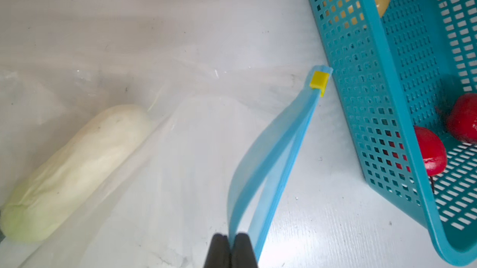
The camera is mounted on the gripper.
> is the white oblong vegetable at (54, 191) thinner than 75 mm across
Yes.
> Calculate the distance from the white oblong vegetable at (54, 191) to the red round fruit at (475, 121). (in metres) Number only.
0.467
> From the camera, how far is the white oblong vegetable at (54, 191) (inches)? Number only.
8.2
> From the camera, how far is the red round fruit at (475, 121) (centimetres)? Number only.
32.0
